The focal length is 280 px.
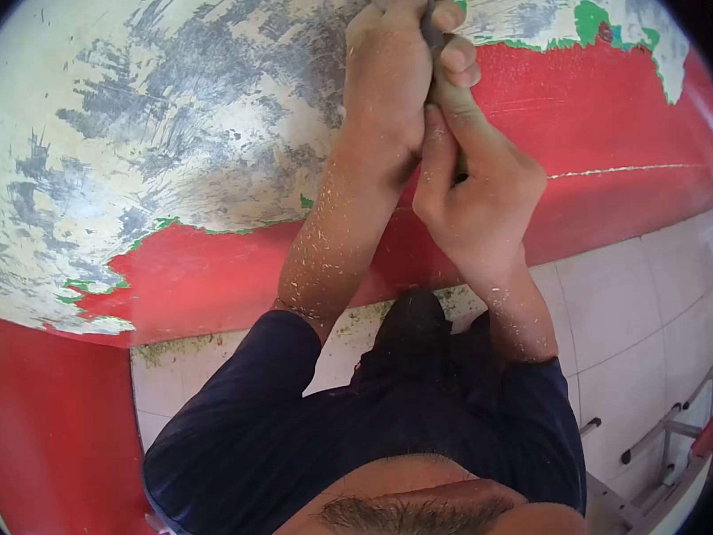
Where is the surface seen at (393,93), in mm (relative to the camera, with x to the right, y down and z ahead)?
(20, -87, 116)

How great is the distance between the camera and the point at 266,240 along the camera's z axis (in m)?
0.430

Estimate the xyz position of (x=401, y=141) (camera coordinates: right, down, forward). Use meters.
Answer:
(0.026, -0.072, 0.143)

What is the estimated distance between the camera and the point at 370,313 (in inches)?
39.83

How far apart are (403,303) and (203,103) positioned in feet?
2.563

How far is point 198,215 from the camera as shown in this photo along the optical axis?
324 mm

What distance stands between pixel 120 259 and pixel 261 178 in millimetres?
345

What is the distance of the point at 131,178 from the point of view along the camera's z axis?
0.214 metres

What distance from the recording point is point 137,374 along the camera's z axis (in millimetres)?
1276

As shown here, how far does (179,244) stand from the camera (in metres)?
0.373

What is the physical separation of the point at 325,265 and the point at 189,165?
0.181m

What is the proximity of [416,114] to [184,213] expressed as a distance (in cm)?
31.8

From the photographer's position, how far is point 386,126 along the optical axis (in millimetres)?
134

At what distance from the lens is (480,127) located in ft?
0.376

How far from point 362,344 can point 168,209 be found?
0.830 m

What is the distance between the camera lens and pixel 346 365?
0.981 meters

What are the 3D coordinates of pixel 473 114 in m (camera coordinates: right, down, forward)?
(0.061, -0.079, 0.116)
